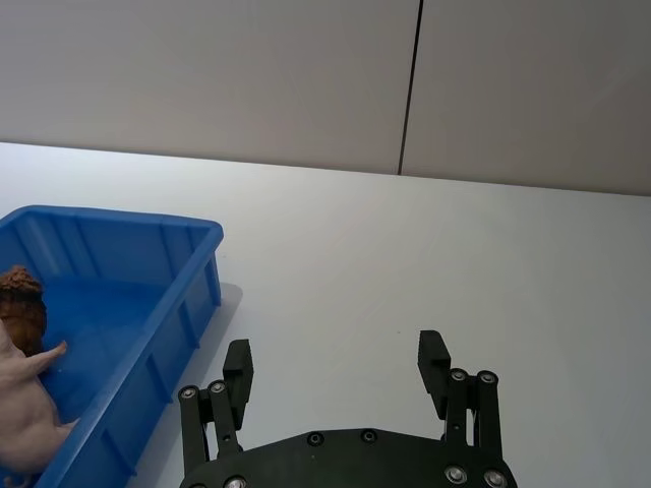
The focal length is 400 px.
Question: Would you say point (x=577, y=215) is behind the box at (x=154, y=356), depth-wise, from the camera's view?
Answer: yes

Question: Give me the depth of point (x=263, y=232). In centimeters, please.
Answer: 43.2cm

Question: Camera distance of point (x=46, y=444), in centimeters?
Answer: 21.6cm

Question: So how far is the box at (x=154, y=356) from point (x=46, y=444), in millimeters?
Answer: 70mm

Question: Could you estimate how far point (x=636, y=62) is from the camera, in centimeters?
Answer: 43.0cm

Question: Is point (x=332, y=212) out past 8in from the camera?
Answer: yes

